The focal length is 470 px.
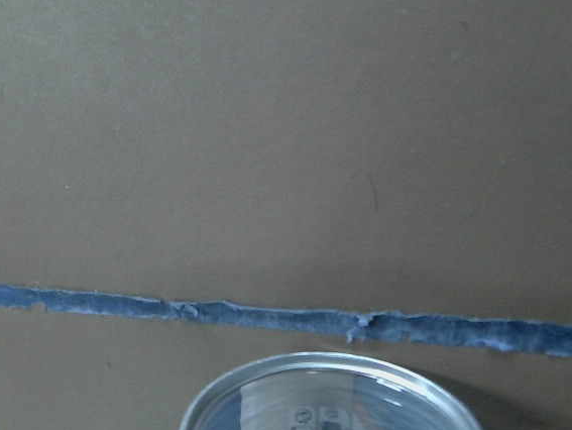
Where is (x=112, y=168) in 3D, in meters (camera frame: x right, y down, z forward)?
(-0.061, -0.016, 0.165)

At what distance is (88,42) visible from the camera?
15.9 centimetres

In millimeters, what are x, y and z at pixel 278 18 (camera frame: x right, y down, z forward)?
(-2, -58, 140)

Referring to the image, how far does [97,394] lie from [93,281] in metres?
0.048

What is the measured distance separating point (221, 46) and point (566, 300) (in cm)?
12.5

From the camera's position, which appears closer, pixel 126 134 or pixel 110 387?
pixel 126 134

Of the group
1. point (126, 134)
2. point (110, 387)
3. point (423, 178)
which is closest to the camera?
point (423, 178)

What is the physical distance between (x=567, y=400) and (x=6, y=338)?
208 mm

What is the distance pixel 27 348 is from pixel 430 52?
0.188 meters

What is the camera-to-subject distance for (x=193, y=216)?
159 millimetres

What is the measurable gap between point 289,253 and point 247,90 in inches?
2.09

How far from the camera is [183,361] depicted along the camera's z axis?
0.171m

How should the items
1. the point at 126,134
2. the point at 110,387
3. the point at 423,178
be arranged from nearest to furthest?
the point at 423,178, the point at 126,134, the point at 110,387

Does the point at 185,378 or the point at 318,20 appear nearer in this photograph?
the point at 318,20

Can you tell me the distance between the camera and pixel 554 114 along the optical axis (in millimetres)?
124

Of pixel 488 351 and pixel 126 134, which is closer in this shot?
pixel 488 351

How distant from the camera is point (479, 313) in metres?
0.138

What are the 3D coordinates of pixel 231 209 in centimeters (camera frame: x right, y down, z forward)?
(-1.8, -0.2, 15.5)

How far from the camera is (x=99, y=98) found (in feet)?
0.530

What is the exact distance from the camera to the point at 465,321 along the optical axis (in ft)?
0.458

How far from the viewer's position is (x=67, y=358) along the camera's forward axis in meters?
0.187

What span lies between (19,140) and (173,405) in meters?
0.114

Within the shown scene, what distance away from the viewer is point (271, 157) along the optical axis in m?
0.148
